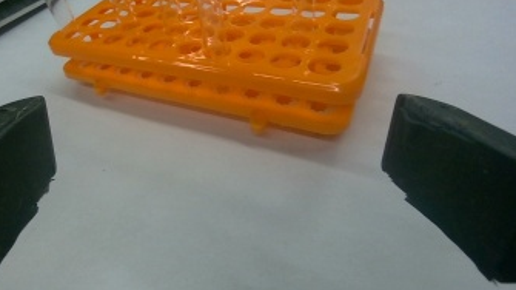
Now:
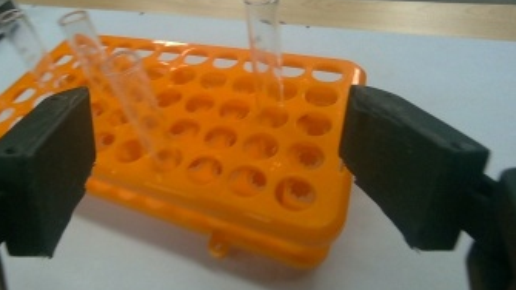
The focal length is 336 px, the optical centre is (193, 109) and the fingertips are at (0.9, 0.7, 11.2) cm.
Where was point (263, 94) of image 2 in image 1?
[298, 12]
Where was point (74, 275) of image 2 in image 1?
[129, 156]
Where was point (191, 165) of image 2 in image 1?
[239, 55]
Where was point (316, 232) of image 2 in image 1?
[342, 88]
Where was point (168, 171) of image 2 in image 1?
[220, 59]
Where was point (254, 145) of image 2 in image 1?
[290, 43]
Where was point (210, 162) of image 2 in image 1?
[254, 53]
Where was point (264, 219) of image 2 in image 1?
[297, 81]
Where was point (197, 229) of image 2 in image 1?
[239, 114]
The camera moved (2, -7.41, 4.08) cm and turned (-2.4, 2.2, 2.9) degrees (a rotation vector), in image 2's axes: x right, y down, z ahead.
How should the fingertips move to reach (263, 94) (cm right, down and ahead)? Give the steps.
In image 1: (298, 12)
Lens distortion: small
Without the rotation = (298, 12) rotated by (2.4, -2.2, -2.9) degrees = (280, -7)
Parallax in y = -7 - 94 = -101 px
Pixels from centre = -7 - 109 = -116 px
Depth = (focal length * move down - pixels from centre * move ahead) / parallax = (336 * (-7.41) - (-116) * 4.08) / (-101) = (-2489.76 - (-473.28)) / (-101) = -2016.48 / (-101) = 20.0 cm
Right of the camera = (x - centre x) * depth / focal length = (263 - 193) * 20.0 / 336 = 4.2 cm
Down from the camera = (y - centre y) * depth / focal length = (94 - 109) * 20.0 / 336 = -0.9 cm
From the fingertips = (right, down, depth) - fingertips = (4.2, -0.9, 20.0) - (0.9, 0.7, 11.2) = (3.3, -1.6, 8.8) cm
Would closing now pinch that exact spot? no
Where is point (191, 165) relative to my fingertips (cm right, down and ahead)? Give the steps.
In image 1: (239, 55)
Lens distortion: small
Without the rotation = (239, 55) rotated by (2.4, -2.2, -2.9) degrees = (223, 39)
Parallax in y = 39 - 165 = -126 px
Pixels from centre = 39 - 109 = -70 px
Depth = (focal length * move down - pixels from centre * move ahead) / parallax = (336 * (-7.41) - (-70) * 4.08) / (-126) = (-2489.76 - (-285.6)) / (-126) = -2204.16 / (-126) = 17.5 cm
Right of the camera = (x - centre x) * depth / focal length = (191 - 193) * 17.5 / 336 = -0.1 cm
Down from the camera = (y - centre y) * depth / focal length = (165 - 109) * 17.5 / 336 = 2.9 cm
From the fingertips = (right, down, depth) - fingertips = (-0.1, 2.9, 17.5) - (0.9, 0.7, 11.2) = (-1.0, 2.2, 6.3) cm
Would closing now pinch that exact spot? no
